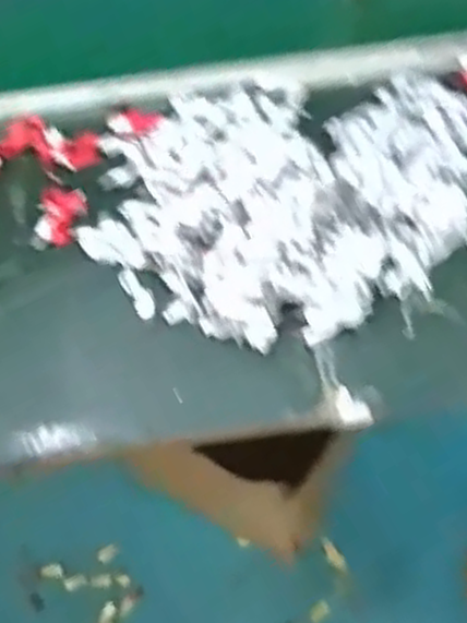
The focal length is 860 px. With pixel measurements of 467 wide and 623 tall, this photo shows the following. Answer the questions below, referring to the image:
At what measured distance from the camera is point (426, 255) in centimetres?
80.7

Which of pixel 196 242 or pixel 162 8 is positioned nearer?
pixel 196 242

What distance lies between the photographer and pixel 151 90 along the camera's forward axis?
3.155 feet

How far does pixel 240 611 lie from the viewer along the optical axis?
141.5 cm

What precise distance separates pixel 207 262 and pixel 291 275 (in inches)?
3.12

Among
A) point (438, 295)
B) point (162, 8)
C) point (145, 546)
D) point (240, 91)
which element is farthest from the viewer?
point (145, 546)

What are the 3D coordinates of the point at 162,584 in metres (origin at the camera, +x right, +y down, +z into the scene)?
(-0.119, 0.457, 1.451)

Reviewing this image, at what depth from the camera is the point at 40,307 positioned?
836 millimetres

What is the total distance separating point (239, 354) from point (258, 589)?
76.4 cm

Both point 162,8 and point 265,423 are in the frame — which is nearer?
point 265,423

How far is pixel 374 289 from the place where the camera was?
0.818 meters

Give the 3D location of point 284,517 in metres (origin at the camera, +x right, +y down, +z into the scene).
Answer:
(0.085, 0.345, 1.447)

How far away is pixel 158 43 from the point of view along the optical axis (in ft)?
4.537

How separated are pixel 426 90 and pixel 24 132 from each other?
1.457 ft

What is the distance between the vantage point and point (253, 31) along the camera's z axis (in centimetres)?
133.4

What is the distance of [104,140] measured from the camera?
3.030ft

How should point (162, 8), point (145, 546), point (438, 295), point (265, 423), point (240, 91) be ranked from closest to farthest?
1. point (265, 423)
2. point (438, 295)
3. point (240, 91)
4. point (162, 8)
5. point (145, 546)

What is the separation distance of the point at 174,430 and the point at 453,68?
514 mm

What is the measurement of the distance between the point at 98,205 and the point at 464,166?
378 mm

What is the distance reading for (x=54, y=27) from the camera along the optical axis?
54.02 inches

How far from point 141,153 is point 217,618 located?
0.836m

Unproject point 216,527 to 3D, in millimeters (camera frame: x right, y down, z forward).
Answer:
(-28, 365, 1464)

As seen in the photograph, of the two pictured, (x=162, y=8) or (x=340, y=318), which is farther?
(x=162, y=8)
